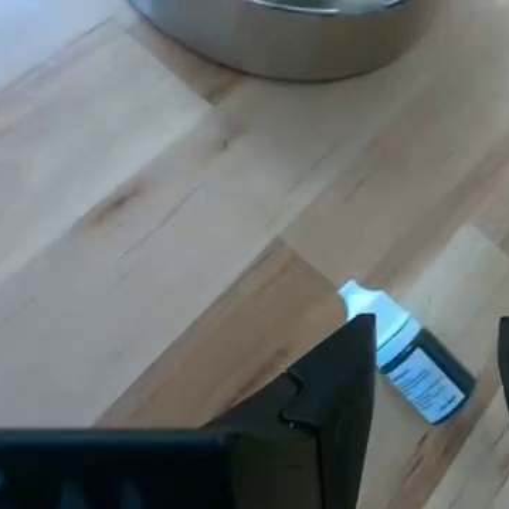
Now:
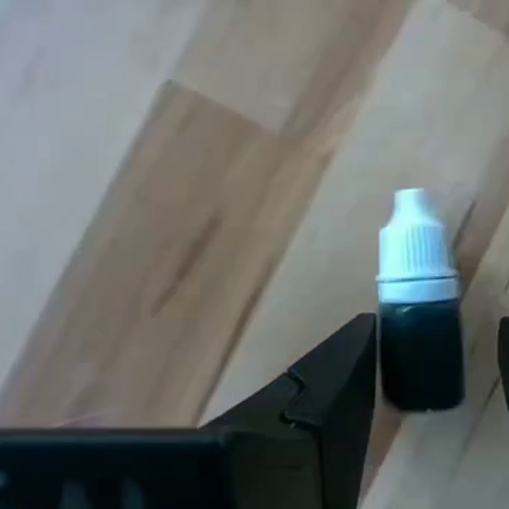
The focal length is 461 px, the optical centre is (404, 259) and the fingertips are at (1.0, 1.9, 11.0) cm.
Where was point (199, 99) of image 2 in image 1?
[295, 257]
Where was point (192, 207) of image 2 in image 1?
[268, 337]
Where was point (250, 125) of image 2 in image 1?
[327, 284]
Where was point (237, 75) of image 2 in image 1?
[327, 246]
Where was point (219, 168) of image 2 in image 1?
[296, 311]
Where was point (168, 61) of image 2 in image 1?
[280, 224]
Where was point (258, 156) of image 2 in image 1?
[328, 309]
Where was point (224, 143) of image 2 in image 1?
[305, 294]
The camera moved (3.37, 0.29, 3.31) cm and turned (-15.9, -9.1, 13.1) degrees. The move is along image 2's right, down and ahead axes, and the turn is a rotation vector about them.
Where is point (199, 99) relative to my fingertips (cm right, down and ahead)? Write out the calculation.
Same point in image 1: (295, 257)
Lens distortion: small
With the camera's turn undone = (295, 257) rotated by (15.9, 9.1, -13.1) degrees = (355, 145)
Disparity in x = 355 - 199 = 156 px
Pixels from centre = 355 - 404 = -49 px
Depth = (focal length * move right - pixels from centre * move ahead) / disparity = (461 * 3.37 - (-49) * 3.31) / 156 = (1553.57 - (-162.19)) / 156 = 1715.76 / 156 = 11.0 cm
Right of the camera = (x - centre x) * depth / focal length = (199 - 404) * 11.0 / 461 = -4.9 cm
Down from the camera = (y - centre y) * depth / focal length = (99 - 259) * 11.0 / 461 = -3.8 cm
Offset = (right, down, depth) - fingertips = (-4.9, -3.8, 11.0) - (1.0, 1.9, 11.0) = (-5.9, -5.7, 0.0) cm
Would closing now pinch that exact spot? no
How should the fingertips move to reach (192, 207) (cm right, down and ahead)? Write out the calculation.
Same point in image 1: (268, 337)
Lens distortion: small
With the camera's turn undone = (268, 337) rotated by (15.9, 9.1, -13.1) degrees = (352, 228)
Disparity in x = 352 - 192 = 160 px
Pixels from centre = 352 - 404 = -52 px
Depth = (focal length * move right - pixels from centre * move ahead) / disparity = (461 * 3.37 - (-52) * 3.31) / 160 = (1553.57 - (-172.12)) / 160 = 1725.69 / 160 = 10.8 cm
Right of the camera = (x - centre x) * depth / focal length = (192 - 404) * 10.8 / 461 = -5.0 cm
Down from the camera = (y - centre y) * depth / focal length = (207 - 259) * 10.8 / 461 = -1.2 cm
Offset = (right, down, depth) - fingertips = (-5.0, -1.2, 10.8) - (1.0, 1.9, 11.0) = (-6.0, -3.1, -0.2) cm
Would closing now pinch that exact spot? no
